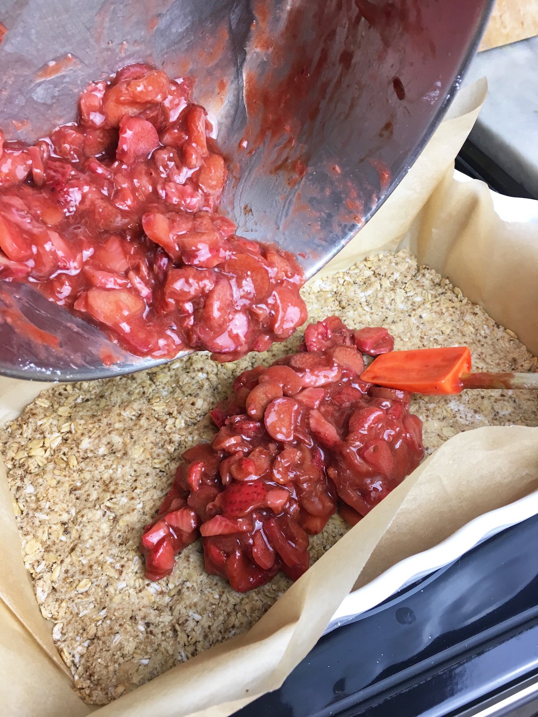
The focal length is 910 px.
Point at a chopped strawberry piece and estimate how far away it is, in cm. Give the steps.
Location: (114, 306)
Opposite edges: (86, 303), (144, 309)
Apparent span = sqrt((144 - 86)**2 + (309 - 303)**2) = 58 px
Real span ~ 2.8 cm
Depth = focal length * real span / apparent span = 910 * 2.8 / 58 = 43.9 cm
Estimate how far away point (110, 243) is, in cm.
45.2
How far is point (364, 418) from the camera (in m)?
0.53
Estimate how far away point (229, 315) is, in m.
0.46
